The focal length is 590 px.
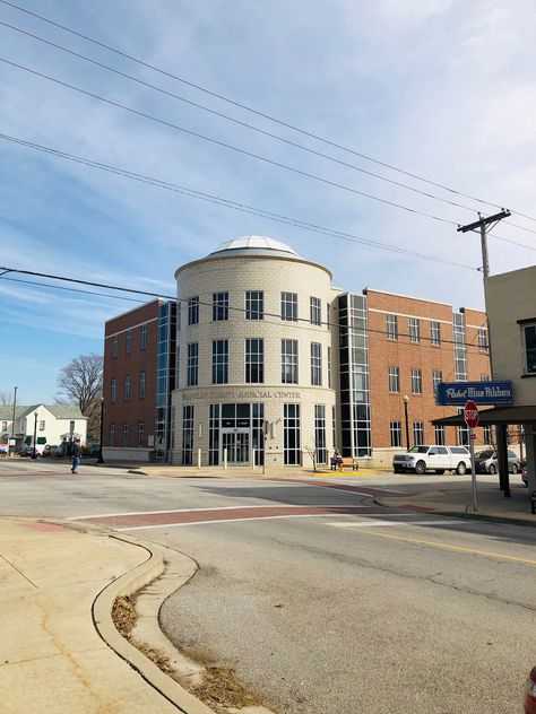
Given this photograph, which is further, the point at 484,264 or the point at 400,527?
the point at 484,264

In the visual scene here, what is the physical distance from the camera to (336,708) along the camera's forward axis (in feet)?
13.0

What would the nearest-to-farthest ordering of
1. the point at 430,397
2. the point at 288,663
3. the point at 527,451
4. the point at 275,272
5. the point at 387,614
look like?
the point at 288,663 → the point at 387,614 → the point at 527,451 → the point at 275,272 → the point at 430,397

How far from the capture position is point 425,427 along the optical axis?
50.7 m

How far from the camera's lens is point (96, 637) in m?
4.93

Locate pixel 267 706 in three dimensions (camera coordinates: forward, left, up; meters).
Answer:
(4.01, 0.00, -2.37)

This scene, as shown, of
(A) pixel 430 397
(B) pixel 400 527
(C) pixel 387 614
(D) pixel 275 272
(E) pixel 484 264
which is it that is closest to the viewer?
(C) pixel 387 614

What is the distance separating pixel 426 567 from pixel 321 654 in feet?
12.4

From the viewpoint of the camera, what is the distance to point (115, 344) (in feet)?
196

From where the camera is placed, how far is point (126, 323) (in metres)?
58.0

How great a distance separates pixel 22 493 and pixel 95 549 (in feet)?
37.2

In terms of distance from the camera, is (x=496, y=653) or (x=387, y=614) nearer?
(x=496, y=653)

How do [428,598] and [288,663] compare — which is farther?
[428,598]

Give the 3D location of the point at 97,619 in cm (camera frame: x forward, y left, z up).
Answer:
(539, 155, -240)

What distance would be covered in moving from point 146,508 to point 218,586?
826 centimetres

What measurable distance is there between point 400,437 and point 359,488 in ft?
84.2

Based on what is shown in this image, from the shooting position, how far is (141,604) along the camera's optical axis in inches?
254

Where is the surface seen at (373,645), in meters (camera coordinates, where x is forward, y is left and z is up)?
(5.14, -0.92, -2.52)

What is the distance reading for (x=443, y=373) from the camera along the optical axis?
53000 millimetres

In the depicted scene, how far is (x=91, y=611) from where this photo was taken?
5684 millimetres

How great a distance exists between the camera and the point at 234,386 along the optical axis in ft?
132

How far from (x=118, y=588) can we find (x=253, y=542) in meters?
3.92

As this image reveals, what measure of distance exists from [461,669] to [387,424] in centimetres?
4399
